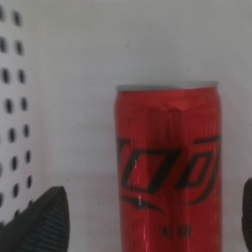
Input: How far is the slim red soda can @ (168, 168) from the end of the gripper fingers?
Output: 3.2 cm
